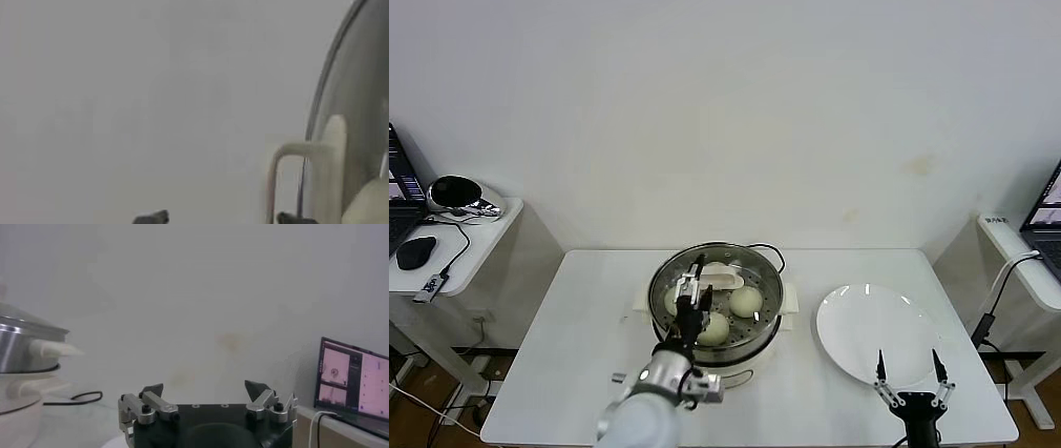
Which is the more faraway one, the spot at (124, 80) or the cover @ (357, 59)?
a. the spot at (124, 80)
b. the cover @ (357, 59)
a

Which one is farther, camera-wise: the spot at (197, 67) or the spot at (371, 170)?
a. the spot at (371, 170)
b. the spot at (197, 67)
b

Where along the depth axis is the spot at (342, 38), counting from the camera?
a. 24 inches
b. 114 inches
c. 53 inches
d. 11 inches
d

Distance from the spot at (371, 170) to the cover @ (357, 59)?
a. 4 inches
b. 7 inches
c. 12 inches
a

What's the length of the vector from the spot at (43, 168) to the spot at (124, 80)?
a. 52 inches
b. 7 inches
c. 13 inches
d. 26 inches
b

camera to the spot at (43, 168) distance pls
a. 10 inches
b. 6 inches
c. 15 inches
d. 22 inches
d

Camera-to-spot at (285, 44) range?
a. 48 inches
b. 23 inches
b

